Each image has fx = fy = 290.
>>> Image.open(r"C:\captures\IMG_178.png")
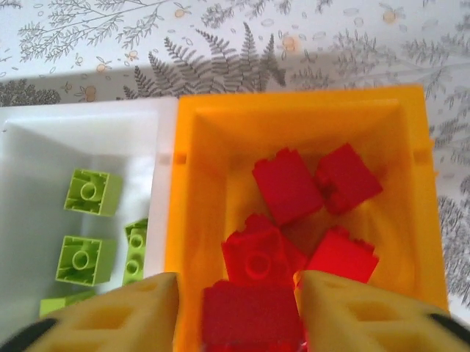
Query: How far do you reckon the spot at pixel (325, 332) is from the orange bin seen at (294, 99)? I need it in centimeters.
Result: 10.3 centimetres
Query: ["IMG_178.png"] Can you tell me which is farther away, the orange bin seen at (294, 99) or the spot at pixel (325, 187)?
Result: the spot at pixel (325, 187)
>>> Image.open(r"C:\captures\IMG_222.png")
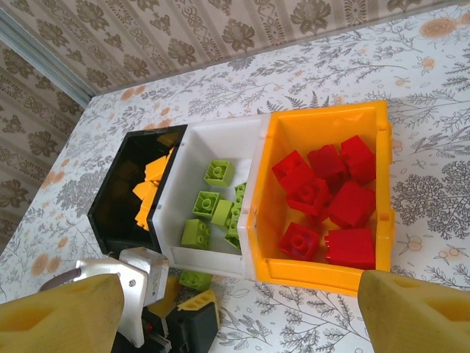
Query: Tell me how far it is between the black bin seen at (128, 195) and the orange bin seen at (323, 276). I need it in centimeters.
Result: 31.0 centimetres
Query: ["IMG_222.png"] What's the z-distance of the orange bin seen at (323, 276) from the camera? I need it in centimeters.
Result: 25.6 centimetres
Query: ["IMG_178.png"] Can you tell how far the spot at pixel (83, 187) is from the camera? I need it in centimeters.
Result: 21.6 centimetres
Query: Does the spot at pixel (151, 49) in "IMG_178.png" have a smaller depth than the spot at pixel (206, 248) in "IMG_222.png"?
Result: yes
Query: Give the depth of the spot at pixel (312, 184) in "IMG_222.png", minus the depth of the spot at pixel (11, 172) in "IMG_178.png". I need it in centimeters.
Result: 11.2 centimetres
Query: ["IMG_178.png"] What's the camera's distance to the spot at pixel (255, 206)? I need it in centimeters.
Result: 20.8 centimetres
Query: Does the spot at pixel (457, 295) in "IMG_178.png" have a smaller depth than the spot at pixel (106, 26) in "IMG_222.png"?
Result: yes
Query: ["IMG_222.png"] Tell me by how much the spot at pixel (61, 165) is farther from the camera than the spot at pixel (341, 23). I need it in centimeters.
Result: 15.9 centimetres
